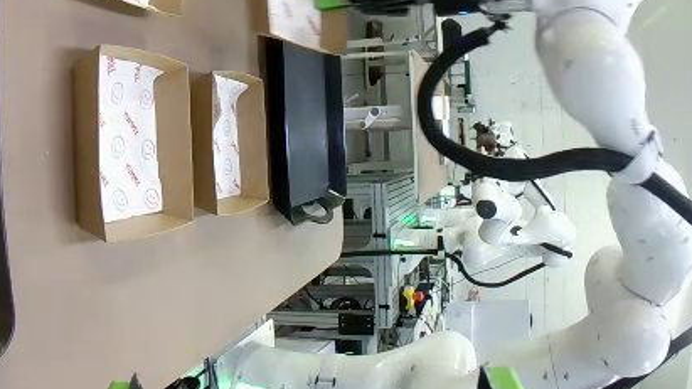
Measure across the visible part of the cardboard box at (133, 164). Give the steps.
Real size ≈ 15.9 cm
Edge pixels: (129, 48), (136, 238)
Size in pixels = √((136 - 129)² + (238 - 48)²) = 190 px
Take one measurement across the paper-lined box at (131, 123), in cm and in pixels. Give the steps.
Real size ≈ 15.9 cm
Edge pixels: (129, 48), (136, 238)
Size in pixels = √((136 - 129)² + (238 - 48)²) = 190 px
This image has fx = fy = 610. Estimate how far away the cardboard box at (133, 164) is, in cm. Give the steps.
Distance = focal length · real size / size in pixels = 610 · 15.9 / 190 = 51.0 cm
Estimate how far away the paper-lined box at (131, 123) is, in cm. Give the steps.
Distance = focal length · real size / size in pixels = 610 · 15.9 / 190 = 51.0 cm
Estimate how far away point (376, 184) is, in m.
2.576
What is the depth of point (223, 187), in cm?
66.2
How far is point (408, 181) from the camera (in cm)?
276.0
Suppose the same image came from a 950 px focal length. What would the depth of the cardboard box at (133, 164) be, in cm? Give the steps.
Distance = focal length · real size / size in pixels = 950 · 15.9 / 190 = 79.5 cm
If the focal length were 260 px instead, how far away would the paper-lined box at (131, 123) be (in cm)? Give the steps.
Distance = focal length · real size / size in pixels = 260 · 15.9 / 190 = 21.8 cm
